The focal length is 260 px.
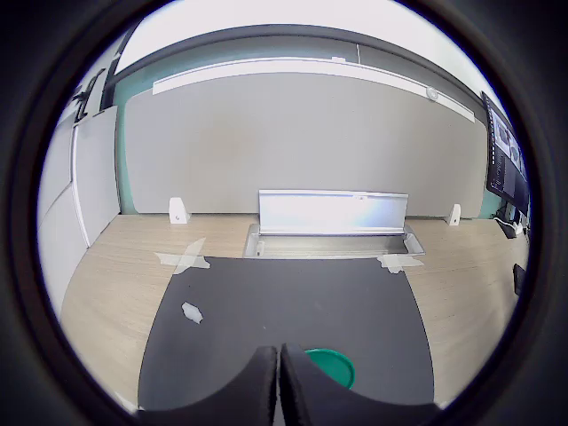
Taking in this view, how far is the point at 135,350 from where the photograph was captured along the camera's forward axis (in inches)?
8.70

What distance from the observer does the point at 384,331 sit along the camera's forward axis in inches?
10.87

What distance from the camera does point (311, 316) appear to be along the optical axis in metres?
0.313

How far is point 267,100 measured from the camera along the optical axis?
402 mm

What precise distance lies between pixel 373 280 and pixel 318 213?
0.599 ft

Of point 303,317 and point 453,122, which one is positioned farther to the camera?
point 453,122

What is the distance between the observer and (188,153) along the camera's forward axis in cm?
45.4

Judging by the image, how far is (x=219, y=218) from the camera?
541 mm

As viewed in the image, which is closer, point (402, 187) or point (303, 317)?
point (303, 317)

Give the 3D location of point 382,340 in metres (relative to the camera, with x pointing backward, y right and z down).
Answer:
(-0.264, 0.124, 0.157)

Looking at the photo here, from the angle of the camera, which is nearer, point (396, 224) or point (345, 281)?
point (345, 281)

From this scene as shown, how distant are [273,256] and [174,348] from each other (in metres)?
0.242

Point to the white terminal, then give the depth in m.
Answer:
(191, 311), 0.309 m

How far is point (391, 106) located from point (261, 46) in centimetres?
29.4

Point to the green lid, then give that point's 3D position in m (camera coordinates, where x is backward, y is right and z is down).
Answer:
(333, 366), at (-0.237, 0.055, 0.171)

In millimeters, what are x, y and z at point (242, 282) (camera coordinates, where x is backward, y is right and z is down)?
(-371, -66, 95)

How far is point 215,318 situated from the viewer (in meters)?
0.306

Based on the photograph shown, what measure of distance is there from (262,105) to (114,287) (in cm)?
44.1

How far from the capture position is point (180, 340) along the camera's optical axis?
0.860 ft
